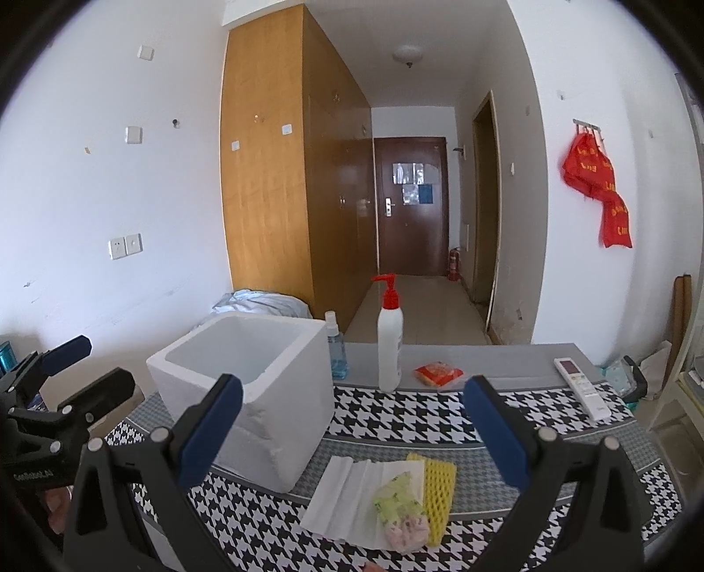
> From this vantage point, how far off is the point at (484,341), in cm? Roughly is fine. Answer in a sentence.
In this image, the depth of the point at (484,341) is roughly 200 centimetres.
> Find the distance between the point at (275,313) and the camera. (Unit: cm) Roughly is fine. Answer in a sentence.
In camera coordinates, the point at (275,313) has a depth of 141 centimetres.
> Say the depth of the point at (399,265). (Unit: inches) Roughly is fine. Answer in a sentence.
The z-distance from the camera to the point at (399,265) is 154 inches.
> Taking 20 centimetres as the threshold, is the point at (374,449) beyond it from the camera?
Yes
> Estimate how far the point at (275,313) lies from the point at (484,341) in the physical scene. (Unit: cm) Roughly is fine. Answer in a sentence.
The vector from the point at (484,341) to the point at (275,313) has a length of 162 centimetres.
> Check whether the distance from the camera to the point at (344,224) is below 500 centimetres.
Yes
